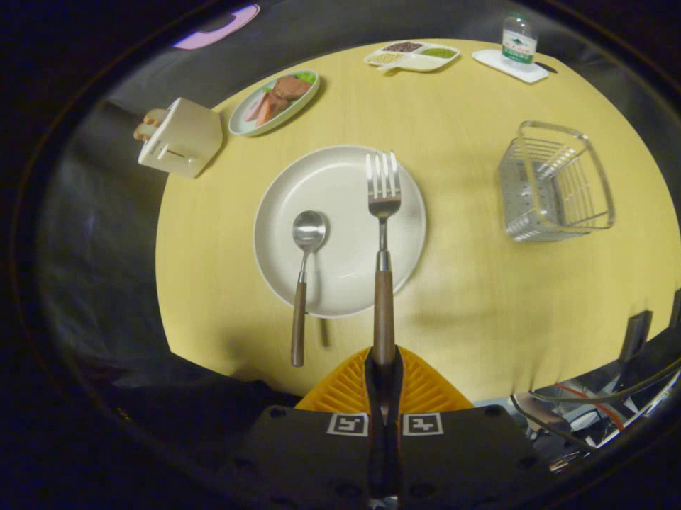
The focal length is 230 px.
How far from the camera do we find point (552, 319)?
16.8 centimetres

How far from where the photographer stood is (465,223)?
0.222 meters

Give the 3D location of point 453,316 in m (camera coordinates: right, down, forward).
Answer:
(0.116, 0.074, 0.214)

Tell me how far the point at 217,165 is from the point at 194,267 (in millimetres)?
232

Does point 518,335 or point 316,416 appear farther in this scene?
point 518,335

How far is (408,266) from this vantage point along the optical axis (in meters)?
0.214

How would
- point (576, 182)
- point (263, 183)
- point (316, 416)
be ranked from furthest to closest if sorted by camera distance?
point (263, 183) → point (576, 182) → point (316, 416)

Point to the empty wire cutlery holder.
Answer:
[554,183]

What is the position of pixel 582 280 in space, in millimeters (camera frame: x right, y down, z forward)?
(273, 31, 155)

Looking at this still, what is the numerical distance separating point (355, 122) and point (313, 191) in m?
0.141

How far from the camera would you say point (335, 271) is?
0.859 feet

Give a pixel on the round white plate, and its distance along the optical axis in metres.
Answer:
(284, 212), 0.295 metres

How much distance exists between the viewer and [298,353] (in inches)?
8.30

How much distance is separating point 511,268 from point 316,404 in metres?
0.233

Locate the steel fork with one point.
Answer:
[383, 234]

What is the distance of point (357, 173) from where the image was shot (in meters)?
0.266

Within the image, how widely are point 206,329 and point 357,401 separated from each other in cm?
37.7

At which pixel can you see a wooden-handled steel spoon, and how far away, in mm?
(303,276), 249 mm

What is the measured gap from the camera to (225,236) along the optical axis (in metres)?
0.346

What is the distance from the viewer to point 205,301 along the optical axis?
35.3 cm

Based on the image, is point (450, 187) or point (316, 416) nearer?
point (316, 416)
